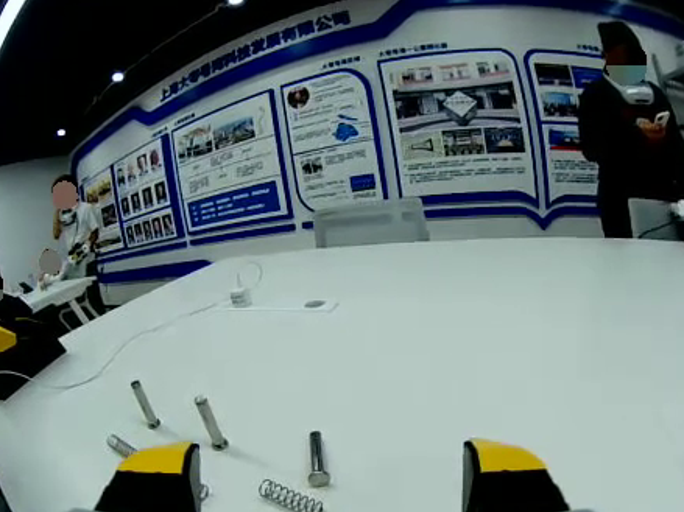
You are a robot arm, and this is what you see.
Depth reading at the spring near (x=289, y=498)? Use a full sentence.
In camera coordinates, the spring near (x=289, y=498) has a depth of 0.194 metres.

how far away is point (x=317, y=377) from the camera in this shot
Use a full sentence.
The distance from the camera to point (x=317, y=377) is 0.369 metres.

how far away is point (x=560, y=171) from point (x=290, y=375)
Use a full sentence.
As the crow flies, point (x=290, y=375) to point (x=560, y=171) is 2.173 metres.

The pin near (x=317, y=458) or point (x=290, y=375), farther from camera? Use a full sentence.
In this photo, of the pin near (x=317, y=458) and point (x=290, y=375), the more distant one is point (x=290, y=375).

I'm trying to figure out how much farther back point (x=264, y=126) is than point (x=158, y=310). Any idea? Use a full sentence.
The depth gap between point (x=158, y=310) and the farther point (x=264, y=126) is 1.659 metres.

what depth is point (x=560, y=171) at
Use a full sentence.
Looking through the camera, point (x=560, y=171) is about 1.776 metres away.

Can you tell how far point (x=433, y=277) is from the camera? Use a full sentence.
The range from the camera to point (x=433, y=277) is 0.688 metres.

